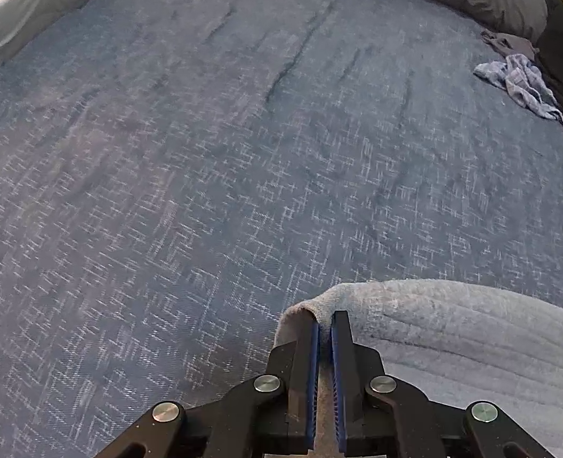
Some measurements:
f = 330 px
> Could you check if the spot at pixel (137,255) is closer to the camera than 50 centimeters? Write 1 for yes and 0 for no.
1
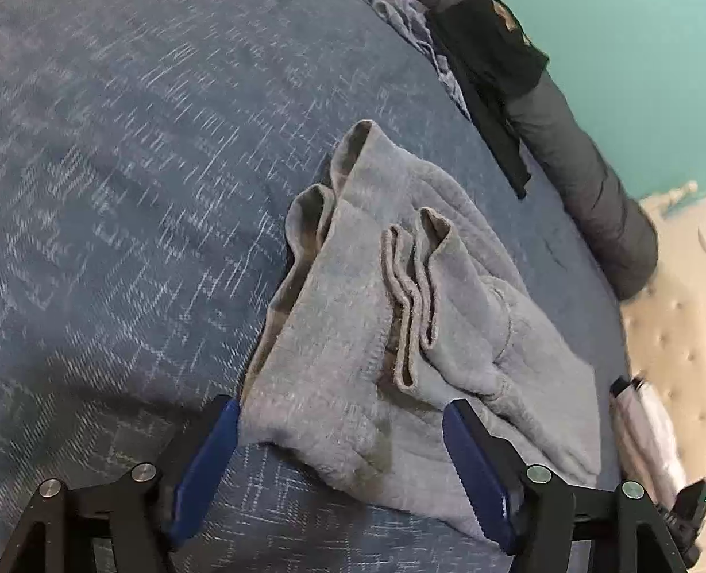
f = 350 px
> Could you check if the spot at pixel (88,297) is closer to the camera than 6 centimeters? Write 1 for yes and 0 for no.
0
